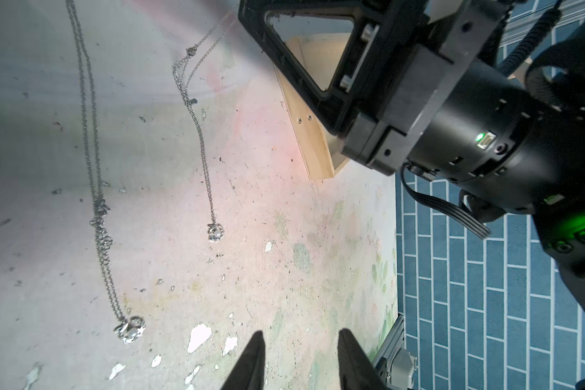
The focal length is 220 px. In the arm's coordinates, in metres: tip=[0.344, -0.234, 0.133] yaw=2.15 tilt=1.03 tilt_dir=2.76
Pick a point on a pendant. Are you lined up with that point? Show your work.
Pendant: at (130, 329)
Where the gripper would land if lowered straight down: (174, 284)
Error right in the picture ≈ -0.027 m
Error up in the picture ≈ -0.022 m
Picture right, in the arm's axes = (cos(yaw), sin(yaw)) = (cos(2.15), sin(2.15)) = (-0.547, 0.837)
Picture up, in the arm's axes = (-sin(yaw), cos(yaw)) = (-0.837, -0.547)
Move = error right × picture right + error up × picture up = -0.027 × (-0.547, 0.837) + (-0.022) × (-0.837, -0.547) = (0.033, -0.011) m
New position = tip + move = (0.344, -0.234) + (0.033, -0.011) = (0.377, -0.245) m
Length of the move = √(0.033² + (-0.011)²) = 0.035 m
Lined up (within 0.02 m)? 0.035 ≥ 0.02, so no
